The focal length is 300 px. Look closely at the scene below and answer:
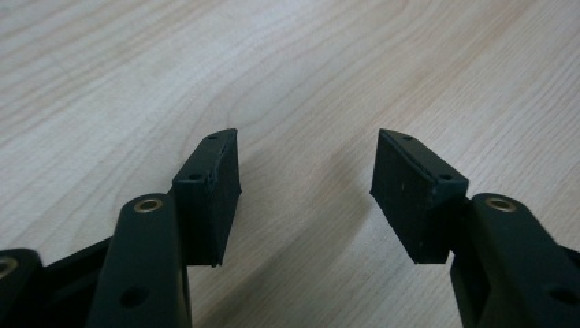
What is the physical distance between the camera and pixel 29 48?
0.373ft

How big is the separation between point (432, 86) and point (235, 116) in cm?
8.6

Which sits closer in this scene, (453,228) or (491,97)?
(453,228)

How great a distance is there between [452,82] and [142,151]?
0.432ft

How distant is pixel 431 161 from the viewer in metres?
0.077

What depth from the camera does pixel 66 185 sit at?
0.103m

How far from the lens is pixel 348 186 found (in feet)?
0.374

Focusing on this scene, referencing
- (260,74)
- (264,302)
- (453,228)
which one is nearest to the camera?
(453,228)

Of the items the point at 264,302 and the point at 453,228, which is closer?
the point at 453,228

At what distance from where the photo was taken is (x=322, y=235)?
10.9 centimetres

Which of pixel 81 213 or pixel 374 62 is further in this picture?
pixel 374 62

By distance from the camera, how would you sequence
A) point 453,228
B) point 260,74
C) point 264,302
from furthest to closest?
1. point 260,74
2. point 264,302
3. point 453,228

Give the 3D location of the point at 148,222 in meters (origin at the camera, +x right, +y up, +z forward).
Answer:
(-0.031, -0.013, 0.064)

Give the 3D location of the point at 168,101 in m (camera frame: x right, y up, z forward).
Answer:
(-0.046, 0.024, 0.115)

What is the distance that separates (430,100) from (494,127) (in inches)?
1.20

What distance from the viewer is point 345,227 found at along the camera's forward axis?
0.110 meters

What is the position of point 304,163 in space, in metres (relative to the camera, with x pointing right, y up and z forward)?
(0.006, 0.000, 0.114)

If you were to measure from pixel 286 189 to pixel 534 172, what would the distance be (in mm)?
106

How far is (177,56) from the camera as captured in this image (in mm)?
119

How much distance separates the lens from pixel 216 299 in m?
0.100

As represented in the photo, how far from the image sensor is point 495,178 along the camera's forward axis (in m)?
0.122

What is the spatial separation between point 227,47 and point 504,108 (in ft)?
0.405

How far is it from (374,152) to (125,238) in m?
0.092
